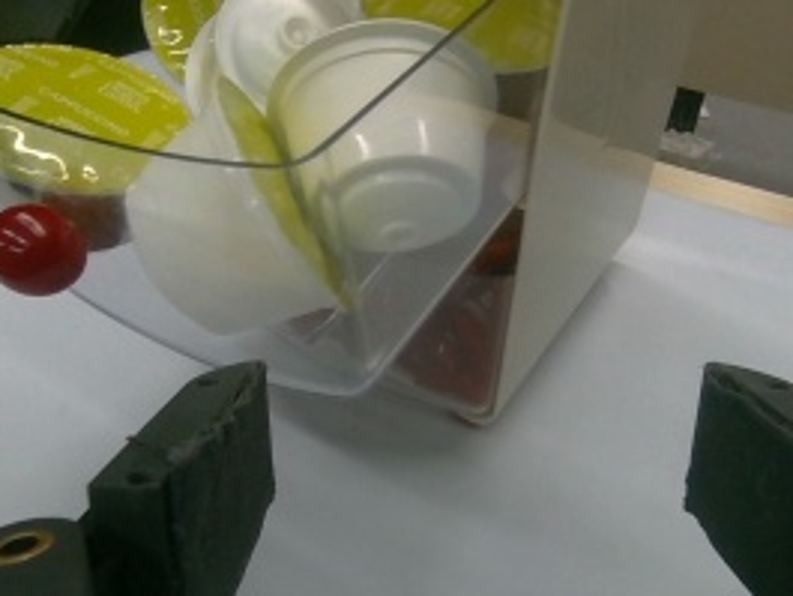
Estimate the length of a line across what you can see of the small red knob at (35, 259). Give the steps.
True size ~ 1.6 cm
Edges: (35, 205), (35, 295)
Apparent size = 295 - 205 = 90 px
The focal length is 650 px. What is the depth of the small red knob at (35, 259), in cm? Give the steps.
Depth = focal length * true size / apparent size = 650 * 1.6 / 90 = 11.6 cm
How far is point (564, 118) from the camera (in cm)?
16.5
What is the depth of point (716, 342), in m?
0.292
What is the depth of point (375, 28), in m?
0.135
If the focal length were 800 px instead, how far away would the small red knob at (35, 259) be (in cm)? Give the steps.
Depth = focal length * true size / apparent size = 800 * 1.6 / 90 = 14.2 cm
